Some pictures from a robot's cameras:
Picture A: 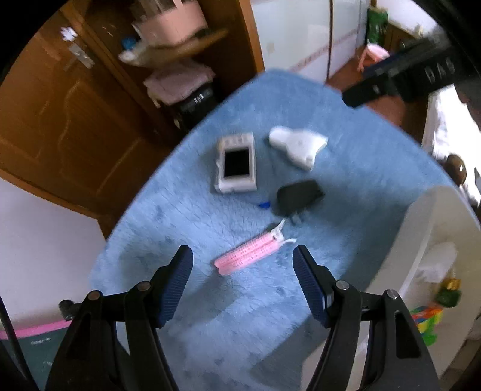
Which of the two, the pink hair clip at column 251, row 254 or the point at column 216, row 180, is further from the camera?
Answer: point at column 216, row 180
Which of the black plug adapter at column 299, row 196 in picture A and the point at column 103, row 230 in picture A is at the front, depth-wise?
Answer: black plug adapter at column 299, row 196 in picture A
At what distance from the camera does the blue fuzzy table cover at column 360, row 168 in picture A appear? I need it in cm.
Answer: 22.6
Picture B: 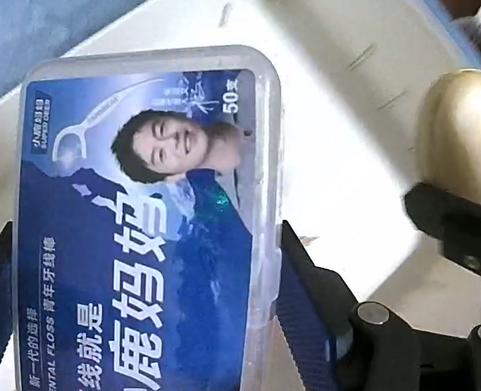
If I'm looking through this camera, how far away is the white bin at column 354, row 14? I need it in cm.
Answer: 25.2
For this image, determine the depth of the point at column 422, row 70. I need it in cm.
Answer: 24.0
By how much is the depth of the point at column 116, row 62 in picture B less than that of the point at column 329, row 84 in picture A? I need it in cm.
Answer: 98.5
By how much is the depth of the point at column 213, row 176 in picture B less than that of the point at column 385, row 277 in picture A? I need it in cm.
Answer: 9.2
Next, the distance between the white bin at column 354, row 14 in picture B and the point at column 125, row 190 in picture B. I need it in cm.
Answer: 22.2
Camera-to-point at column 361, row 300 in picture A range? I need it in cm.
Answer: 6.0
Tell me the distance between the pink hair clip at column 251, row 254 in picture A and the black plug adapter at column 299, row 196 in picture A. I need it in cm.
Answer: 8.9
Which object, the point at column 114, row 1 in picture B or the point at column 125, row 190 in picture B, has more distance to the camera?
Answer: point at column 114, row 1 in picture B
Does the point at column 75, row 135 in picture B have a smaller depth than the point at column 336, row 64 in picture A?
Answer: yes
